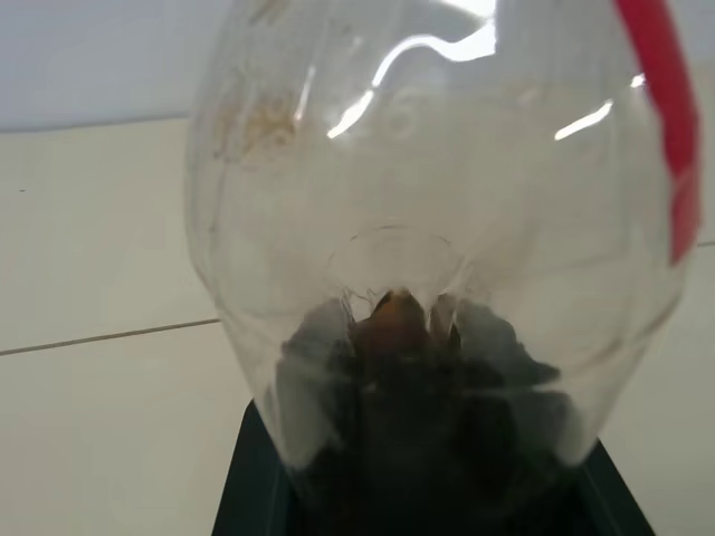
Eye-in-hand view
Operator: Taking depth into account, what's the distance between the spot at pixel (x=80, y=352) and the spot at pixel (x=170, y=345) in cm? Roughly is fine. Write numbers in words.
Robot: four centimetres
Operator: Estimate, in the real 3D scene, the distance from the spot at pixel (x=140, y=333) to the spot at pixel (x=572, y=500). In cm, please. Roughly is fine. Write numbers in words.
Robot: twenty centimetres
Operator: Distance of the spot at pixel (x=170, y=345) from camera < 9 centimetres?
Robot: no
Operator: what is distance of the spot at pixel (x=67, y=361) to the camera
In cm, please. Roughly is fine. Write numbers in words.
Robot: nineteen centimetres
